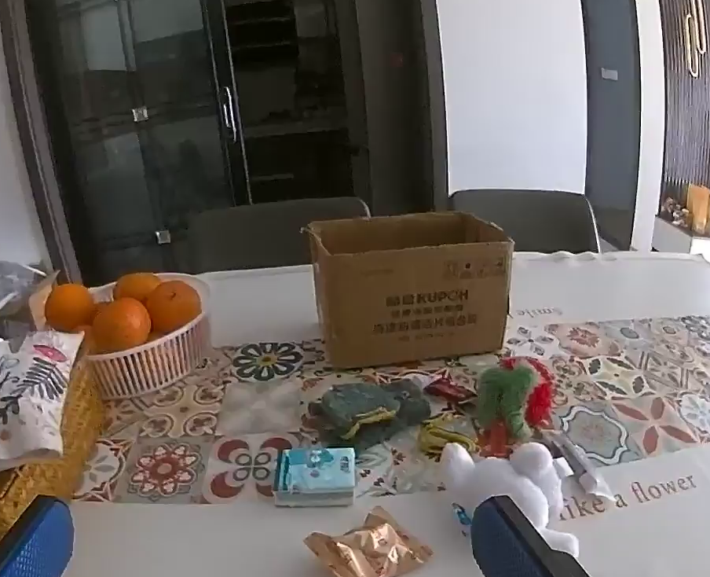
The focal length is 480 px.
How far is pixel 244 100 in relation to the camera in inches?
71.69

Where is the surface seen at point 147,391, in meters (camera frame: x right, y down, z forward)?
(-0.260, 0.126, 0.558)

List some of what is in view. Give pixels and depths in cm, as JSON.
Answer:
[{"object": "dark green knitted cloth", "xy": [367, 409], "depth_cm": 47.5}, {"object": "gold snack packet", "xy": [367, 548], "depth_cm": 32.4}, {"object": "blue tissue pack", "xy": [316, 476], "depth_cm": 39.8}, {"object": "open cardboard box", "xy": [411, 292], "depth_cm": 56.3}, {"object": "floral cloth", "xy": [1, 456], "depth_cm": 27.5}]

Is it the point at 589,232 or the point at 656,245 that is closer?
the point at 589,232

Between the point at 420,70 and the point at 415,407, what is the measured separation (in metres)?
1.52

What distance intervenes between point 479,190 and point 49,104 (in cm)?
163.0

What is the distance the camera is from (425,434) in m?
0.46

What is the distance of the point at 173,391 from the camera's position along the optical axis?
1.854 feet

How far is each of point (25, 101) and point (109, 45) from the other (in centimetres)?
38.3

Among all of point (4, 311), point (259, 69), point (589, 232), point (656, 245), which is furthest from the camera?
point (656, 245)

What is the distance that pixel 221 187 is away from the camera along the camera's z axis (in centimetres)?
177.8

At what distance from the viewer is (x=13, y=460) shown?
27.9 centimetres

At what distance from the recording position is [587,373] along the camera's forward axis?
57.6 cm

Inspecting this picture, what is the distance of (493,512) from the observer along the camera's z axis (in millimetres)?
101

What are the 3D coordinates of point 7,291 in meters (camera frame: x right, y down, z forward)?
(-1.334, -0.036, 1.528)

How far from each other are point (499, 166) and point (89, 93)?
157.1 centimetres

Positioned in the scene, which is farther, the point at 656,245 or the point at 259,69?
the point at 656,245

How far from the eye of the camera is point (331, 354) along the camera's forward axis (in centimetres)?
58.1
